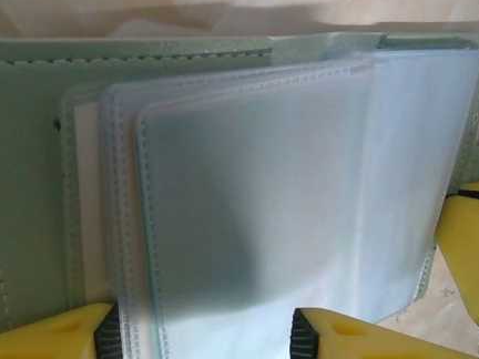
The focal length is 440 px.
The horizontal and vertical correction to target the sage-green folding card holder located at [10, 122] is 3.3 cm to the left and 4.7 cm up.
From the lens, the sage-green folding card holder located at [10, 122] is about 7.3 cm away.
